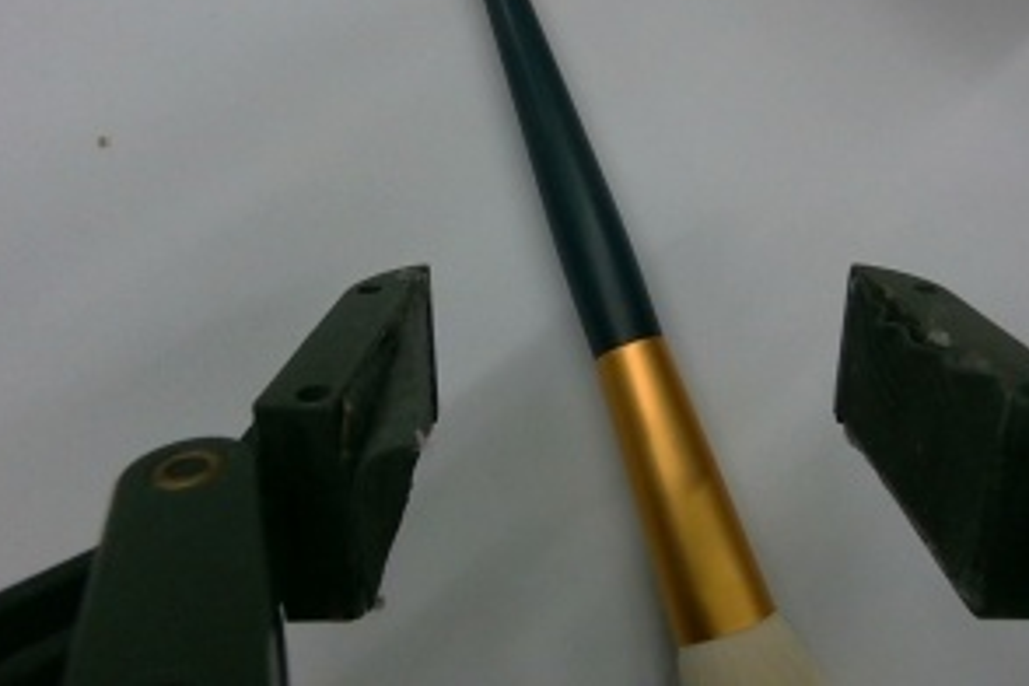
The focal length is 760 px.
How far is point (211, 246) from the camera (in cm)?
14.0
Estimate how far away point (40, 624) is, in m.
0.061
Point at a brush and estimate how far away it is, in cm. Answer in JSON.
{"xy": [736, 642], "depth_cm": 11.4}
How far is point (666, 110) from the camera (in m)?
0.151
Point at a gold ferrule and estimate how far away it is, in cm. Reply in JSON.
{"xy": [712, 586], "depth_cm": 11.7}
